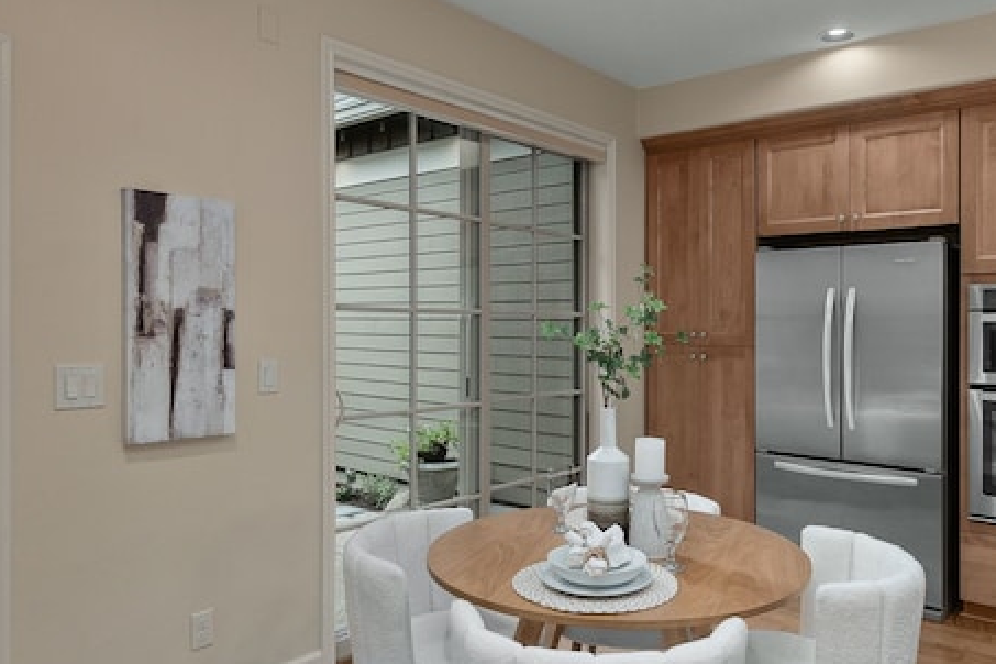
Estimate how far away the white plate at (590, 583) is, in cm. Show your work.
Edge pixels: (540, 579), (652, 581)
True size ≈ 25.5 cm
Size in the image = √((652 - 540)² + (581 - 579)²) = 112 px
Focal length ≈ 780 px
Distance from the camera = focal length × true size / size in the image = 780 × 25.5 / 112 = 177.6 cm
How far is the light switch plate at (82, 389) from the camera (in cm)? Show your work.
Edge pixels: (54, 387), (105, 387)
True size ≈ 14.4 cm
Size in the image = 105 - 54 = 51 px
Distance from the camera = focal length × true size / size in the image = 780 × 14.4 / 51 = 220.2 cm
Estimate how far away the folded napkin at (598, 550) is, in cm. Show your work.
Edge pixels: (568, 549), (631, 549)
True size ≈ 14.7 cm
Size in the image = 631 - 568 = 63 px
Distance from the camera = focal length × true size / size in the image = 780 × 14.7 / 63 = 182.0 cm
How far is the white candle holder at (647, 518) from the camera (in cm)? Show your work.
Edge pixels: (647, 481), (649, 560)
True size ≈ 20.5 cm
Size in the image = √((649 - 647)² + (560 - 481)²) = 79 px
Distance from the camera = focal length × true size / size in the image = 780 × 20.5 / 79 = 202.4 cm
